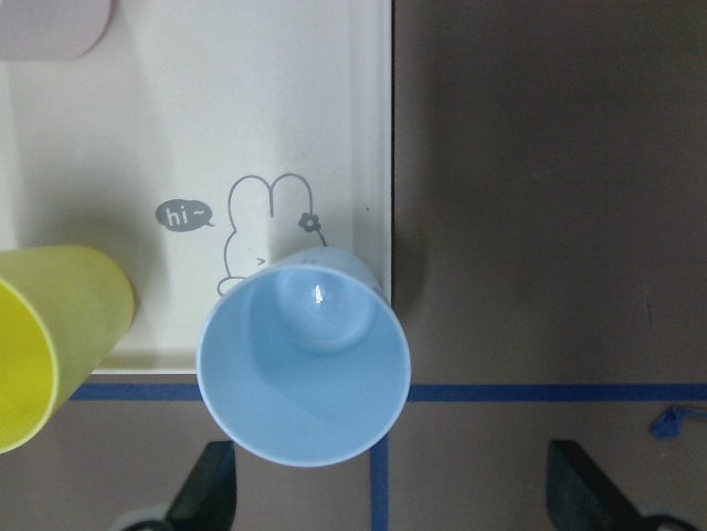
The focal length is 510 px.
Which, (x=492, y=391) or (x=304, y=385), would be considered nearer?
(x=304, y=385)

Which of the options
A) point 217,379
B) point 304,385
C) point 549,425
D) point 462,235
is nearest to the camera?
point 217,379

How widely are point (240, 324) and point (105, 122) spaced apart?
0.400 ft

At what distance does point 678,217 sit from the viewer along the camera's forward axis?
25.0 centimetres

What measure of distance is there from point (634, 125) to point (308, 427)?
20.2 centimetres

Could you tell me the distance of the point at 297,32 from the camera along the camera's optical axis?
23.4 centimetres

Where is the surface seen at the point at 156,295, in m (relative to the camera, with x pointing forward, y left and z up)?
(0.266, 0.104, -0.015)

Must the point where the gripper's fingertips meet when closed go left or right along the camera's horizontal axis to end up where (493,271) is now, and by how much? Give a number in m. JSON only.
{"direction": "right", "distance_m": 0.057}

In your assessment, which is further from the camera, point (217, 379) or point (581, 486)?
point (217, 379)

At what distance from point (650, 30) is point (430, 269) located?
0.484 ft

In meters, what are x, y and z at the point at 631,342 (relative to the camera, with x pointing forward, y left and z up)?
(0.266, -0.143, -0.039)

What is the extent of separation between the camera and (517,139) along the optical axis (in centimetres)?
24.4

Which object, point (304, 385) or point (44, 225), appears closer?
point (304, 385)

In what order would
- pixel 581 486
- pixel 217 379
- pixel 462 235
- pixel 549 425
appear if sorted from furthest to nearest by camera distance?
pixel 549 425
pixel 462 235
pixel 217 379
pixel 581 486

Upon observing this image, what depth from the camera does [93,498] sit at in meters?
0.300

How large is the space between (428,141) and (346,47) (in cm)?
5.7

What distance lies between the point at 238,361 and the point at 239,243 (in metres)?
0.071

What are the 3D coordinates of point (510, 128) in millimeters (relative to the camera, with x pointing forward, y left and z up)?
(243, -73, 66)

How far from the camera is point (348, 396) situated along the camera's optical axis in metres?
0.222

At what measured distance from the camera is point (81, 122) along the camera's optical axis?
24.6 cm

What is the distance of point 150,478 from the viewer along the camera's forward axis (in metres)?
0.295

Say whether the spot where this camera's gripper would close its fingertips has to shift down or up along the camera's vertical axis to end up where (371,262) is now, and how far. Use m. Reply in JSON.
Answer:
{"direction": "up", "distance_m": 0.060}

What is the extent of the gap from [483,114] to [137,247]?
18.3 centimetres

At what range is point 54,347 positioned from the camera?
185mm

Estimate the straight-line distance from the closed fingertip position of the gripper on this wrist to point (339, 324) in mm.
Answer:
110

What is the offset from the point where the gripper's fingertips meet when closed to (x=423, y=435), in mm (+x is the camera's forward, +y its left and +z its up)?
(123, -25, -35)

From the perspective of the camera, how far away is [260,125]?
9.63 inches
